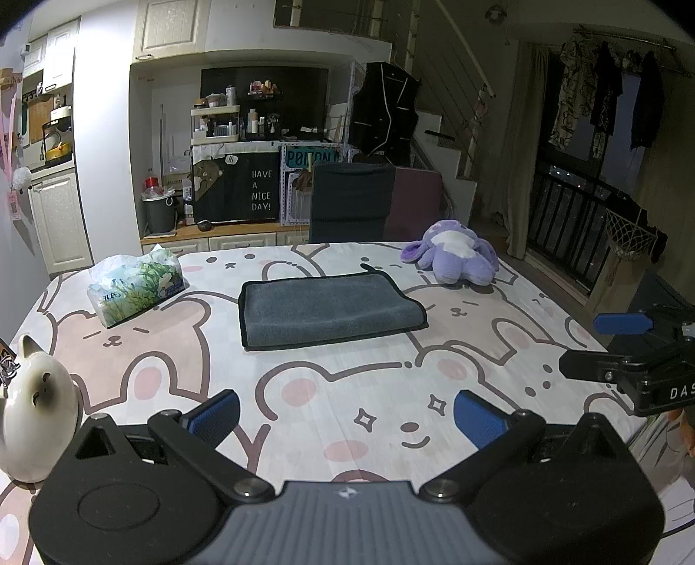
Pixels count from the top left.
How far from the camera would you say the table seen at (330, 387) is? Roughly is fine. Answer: roughly 42 centimeters
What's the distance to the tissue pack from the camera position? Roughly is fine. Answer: roughly 47 centimeters
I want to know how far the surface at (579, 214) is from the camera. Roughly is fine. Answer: roughly 225 centimeters
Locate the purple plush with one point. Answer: (456, 257)
